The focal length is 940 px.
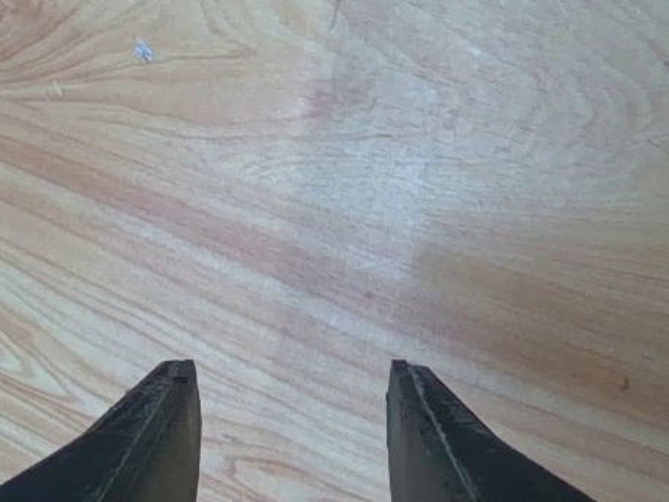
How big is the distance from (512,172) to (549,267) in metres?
0.019

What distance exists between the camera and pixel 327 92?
18.7 centimetres

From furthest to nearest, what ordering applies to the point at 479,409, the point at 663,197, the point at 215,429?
the point at 215,429 → the point at 479,409 → the point at 663,197

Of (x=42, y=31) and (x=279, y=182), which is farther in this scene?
(x=42, y=31)

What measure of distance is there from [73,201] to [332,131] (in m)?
0.070

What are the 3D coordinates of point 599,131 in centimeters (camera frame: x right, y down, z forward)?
(4.6, -2.1, 16.5)

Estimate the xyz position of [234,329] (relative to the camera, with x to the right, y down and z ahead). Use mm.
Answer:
(-22, 17, 206)

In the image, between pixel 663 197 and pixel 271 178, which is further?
pixel 271 178

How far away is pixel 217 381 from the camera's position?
21.1cm

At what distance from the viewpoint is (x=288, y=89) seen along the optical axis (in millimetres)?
190

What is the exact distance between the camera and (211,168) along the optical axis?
20.1 cm

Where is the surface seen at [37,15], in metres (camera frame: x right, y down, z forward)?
(-0.069, -0.054, 0.215)

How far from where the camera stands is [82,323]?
226mm

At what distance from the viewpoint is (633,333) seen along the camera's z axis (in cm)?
16.9

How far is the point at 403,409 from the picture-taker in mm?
121

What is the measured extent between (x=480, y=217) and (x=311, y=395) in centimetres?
5.4

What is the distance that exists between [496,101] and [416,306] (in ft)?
0.140

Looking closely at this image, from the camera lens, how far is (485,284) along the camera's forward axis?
180 mm

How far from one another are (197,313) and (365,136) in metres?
0.058

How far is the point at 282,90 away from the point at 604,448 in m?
0.093

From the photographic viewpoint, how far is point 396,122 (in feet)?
0.596

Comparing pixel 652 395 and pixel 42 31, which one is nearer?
pixel 652 395

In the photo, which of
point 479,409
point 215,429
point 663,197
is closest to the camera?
point 663,197
